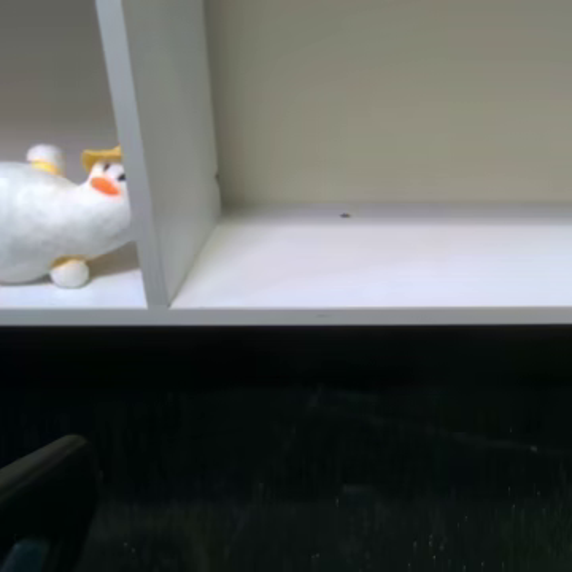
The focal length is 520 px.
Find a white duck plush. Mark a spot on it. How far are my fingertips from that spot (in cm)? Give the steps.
Where the fingertips would meet: at (345, 450), depth: about 9.9 cm
White duck plush: at (40, 223), depth: about 31.4 cm
Forward = object depth - fingertip depth = 31.4 - 9.9 = 21.5 cm
Right of the fingertips: about -18.4 cm
Down from the fingertips: about -7.2 cm
Total distance = sqrt(forward^2 + right^2 + down^2) = sqrt(21.5^2 + (-18.4)^2 + (-7.2)^2) = 29.2 cm
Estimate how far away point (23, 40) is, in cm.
40.1
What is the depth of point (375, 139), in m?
0.463
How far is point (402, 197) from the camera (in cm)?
49.1
